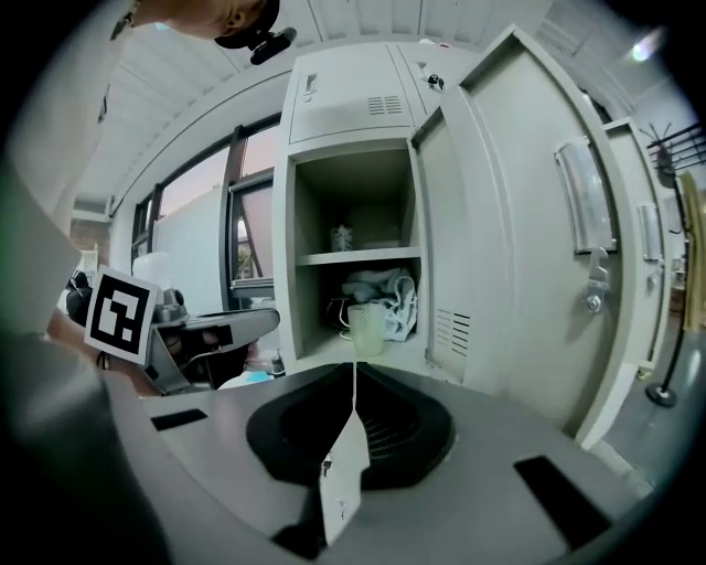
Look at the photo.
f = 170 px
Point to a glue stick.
Not in the image
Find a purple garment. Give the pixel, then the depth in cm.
No purple garment visible
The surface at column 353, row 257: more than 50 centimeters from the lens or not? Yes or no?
No
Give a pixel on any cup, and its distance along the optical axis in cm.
column 368, row 327, 33.1 centimeters
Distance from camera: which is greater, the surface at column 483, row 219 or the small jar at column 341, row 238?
The small jar at column 341, row 238
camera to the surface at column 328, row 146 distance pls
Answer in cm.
27.3 centimeters
